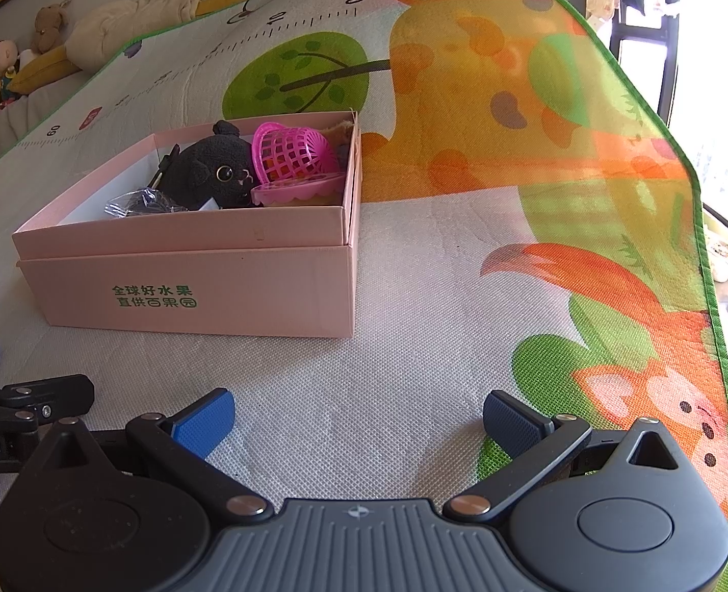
**Question:** The point at (432,7) vs the pink cardboard box located at (230,291): is the first one nearer the camera? Write 1 for yes and 0 for no.
**Answer:** 0

**Question:** Where in the image do you see the colourful play mat, and how far from the camera (in millimeters)?
**Answer:** (455,316), 200 millimetres

**Question:** Find a pink plastic basket. Give the pixel, then the depth in millimeters.
**Answer:** (291,155), 231 millimetres

**Question:** What is the distance between the camera and the point at (103,301)? Use millimeters.
**Answer:** 170

**Question:** Find the black plush toy. Give the pixel, then the depth in millimeters.
**Answer:** (209,171), 210 millimetres

**Question:** Depth to the point at (206,252), please. Use millimeters.
**Answer:** 149

